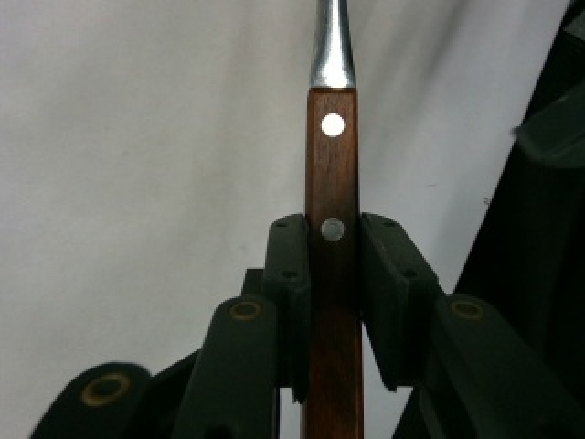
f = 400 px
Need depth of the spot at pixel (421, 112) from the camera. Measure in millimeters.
~168 millimetres
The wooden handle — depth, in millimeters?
~88 millimetres
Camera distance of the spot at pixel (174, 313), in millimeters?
~148 millimetres
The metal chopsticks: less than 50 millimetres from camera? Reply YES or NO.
I can't spot any metal chopsticks.
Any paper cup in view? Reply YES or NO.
NO
